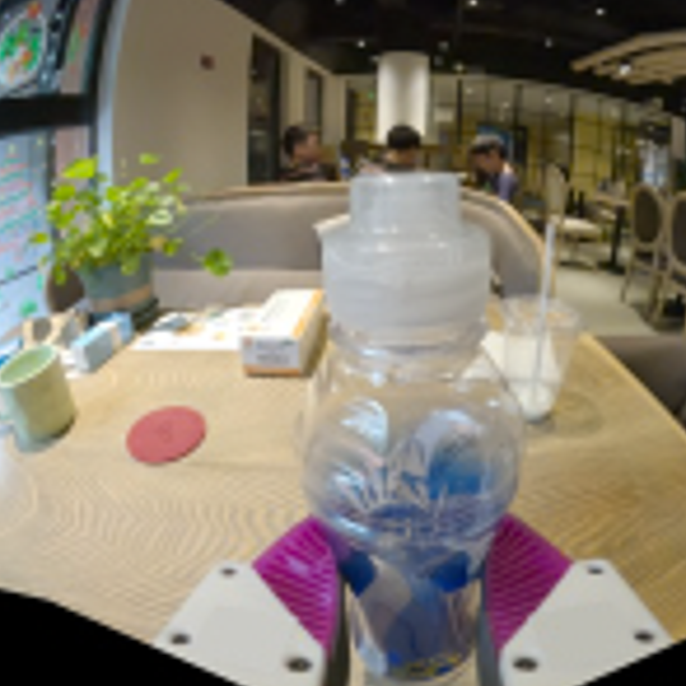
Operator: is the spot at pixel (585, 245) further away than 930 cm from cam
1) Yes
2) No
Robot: 2) No
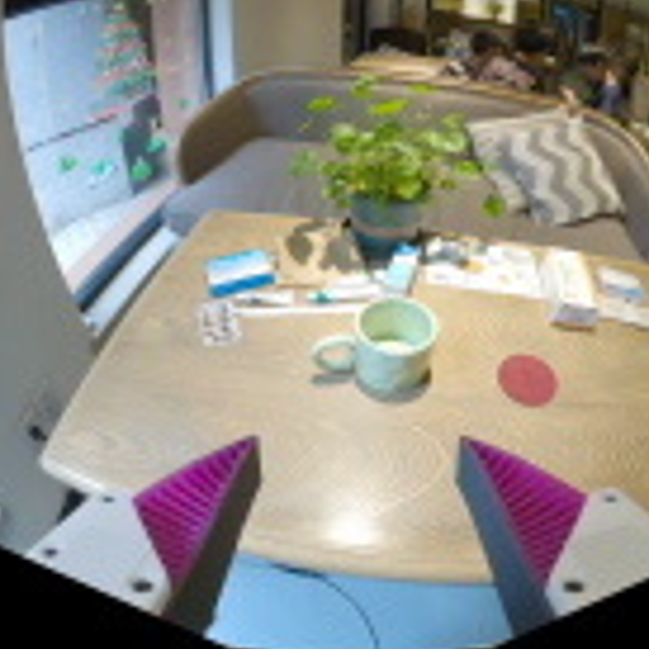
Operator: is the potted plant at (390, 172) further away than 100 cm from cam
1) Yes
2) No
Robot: 2) No
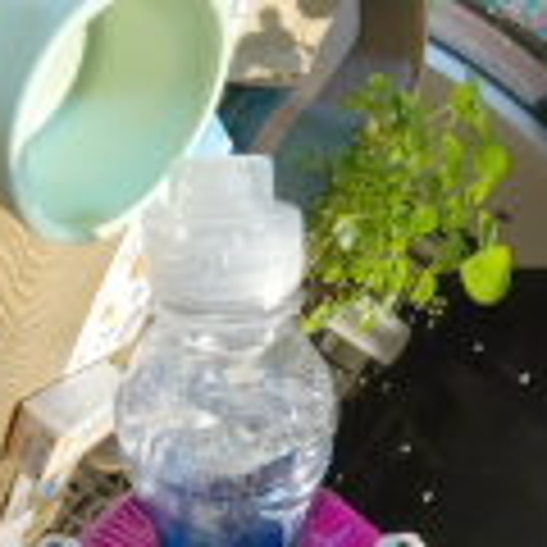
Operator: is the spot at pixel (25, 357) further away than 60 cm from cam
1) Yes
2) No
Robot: 2) No
